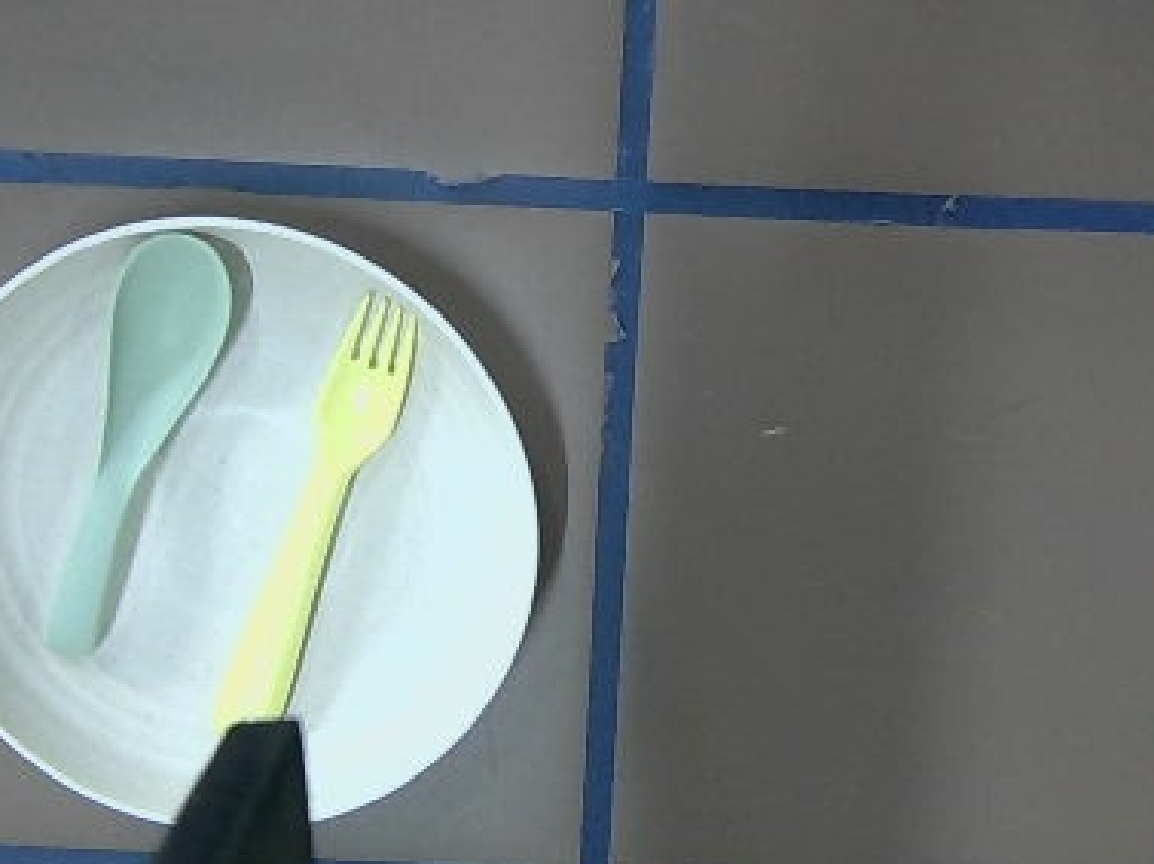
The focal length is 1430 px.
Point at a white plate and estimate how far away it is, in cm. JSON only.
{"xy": [431, 575], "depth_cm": 47.2}
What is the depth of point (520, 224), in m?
0.451
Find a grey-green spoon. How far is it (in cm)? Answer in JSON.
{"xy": [172, 294], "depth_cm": 44.2}
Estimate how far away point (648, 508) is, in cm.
47.0
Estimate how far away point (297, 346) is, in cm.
45.9
